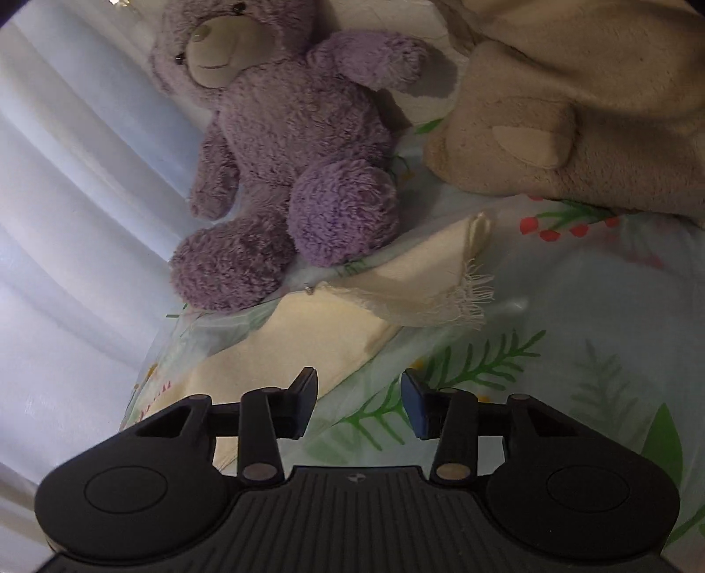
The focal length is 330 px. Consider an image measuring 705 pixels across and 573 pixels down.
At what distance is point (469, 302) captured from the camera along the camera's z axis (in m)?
0.156

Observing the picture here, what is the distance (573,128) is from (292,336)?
221 millimetres

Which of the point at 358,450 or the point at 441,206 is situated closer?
the point at 358,450

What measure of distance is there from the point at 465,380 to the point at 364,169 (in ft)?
0.473

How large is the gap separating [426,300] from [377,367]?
1.87 inches

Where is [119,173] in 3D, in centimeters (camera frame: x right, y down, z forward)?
(-34.0, -18.0, 35.6)

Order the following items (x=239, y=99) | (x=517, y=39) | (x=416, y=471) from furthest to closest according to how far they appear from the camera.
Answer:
(x=239, y=99)
(x=517, y=39)
(x=416, y=471)

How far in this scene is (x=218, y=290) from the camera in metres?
0.262

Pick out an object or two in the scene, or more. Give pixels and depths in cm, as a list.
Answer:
- beige plush toy [564, 110]: 12.1 cm
- purple teddy bear [287, 146]: 27.2 cm
- frayed cuff [441, 291]: 16.7 cm

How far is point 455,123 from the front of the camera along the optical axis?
18.8 centimetres

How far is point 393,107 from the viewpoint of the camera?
30.2 centimetres

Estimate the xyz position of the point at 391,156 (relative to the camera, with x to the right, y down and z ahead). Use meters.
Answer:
(0.033, -0.137, 0.293)

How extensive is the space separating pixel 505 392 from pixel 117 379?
0.541m

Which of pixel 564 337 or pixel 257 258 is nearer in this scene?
pixel 564 337

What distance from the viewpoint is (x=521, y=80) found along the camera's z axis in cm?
13.4

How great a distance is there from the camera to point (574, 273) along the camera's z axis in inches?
5.39

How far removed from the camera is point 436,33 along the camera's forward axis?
0.205 m

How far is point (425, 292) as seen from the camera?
0.568 ft
